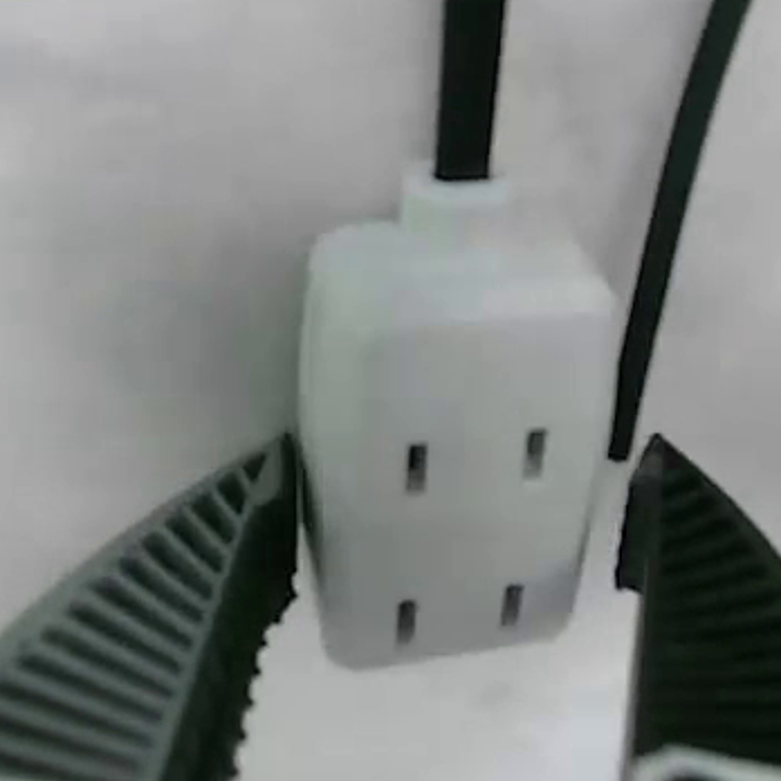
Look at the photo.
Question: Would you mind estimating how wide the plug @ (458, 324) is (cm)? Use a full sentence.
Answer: The true width of the plug @ (458, 324) is 3.4 centimetres.

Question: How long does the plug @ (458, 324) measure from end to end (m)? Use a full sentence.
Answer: At full length, the plug @ (458, 324) measures close to 0.058 metres.

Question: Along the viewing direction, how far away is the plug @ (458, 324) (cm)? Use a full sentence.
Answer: Looking through the camera, the plug @ (458, 324) is about 10.5 centimetres away.

